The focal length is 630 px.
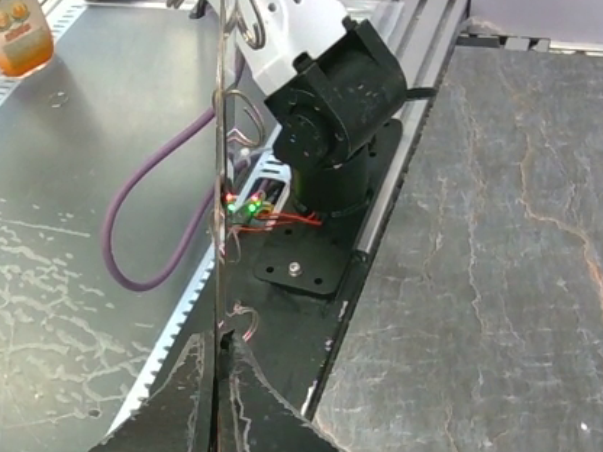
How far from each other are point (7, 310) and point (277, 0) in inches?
13.00

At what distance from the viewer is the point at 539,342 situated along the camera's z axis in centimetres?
43.9

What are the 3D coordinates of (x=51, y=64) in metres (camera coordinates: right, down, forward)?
(-0.301, -0.194, 0.737)

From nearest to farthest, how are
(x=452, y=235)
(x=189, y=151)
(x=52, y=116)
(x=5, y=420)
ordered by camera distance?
(x=5, y=420) < (x=452, y=235) < (x=189, y=151) < (x=52, y=116)

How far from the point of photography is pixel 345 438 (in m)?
0.41

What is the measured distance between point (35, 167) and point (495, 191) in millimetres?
437

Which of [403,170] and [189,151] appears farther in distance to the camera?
[189,151]

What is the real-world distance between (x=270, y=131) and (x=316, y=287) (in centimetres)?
19.6

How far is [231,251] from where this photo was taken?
1.691ft

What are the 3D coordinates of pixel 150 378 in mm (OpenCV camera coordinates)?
(-112, 113, 448)

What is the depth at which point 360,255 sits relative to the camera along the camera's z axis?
19.76 inches

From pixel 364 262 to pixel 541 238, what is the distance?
132 mm

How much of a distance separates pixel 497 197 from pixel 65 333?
364 mm

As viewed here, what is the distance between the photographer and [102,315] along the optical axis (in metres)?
0.49

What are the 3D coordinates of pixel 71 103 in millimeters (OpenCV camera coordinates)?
(-255, -136, 680)

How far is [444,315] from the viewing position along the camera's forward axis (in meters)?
0.46

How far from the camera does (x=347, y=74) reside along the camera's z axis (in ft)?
1.39

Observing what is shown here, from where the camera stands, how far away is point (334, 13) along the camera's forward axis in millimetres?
425

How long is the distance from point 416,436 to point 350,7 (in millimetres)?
490

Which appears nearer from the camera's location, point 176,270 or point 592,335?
point 592,335

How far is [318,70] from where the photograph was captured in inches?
16.17

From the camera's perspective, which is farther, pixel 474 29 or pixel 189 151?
pixel 474 29

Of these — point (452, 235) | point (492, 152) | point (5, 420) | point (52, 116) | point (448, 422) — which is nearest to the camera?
point (448, 422)
